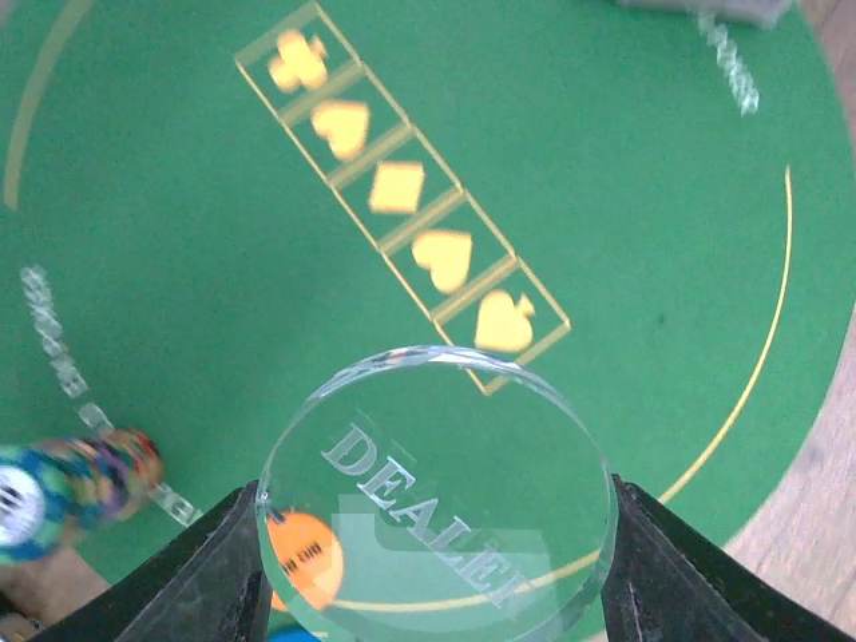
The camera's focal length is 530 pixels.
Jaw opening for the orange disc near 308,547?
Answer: 10 mm or so.
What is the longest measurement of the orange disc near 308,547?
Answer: 16 mm, roughly.
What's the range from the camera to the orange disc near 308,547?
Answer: It's roughly 89 mm from the lens.
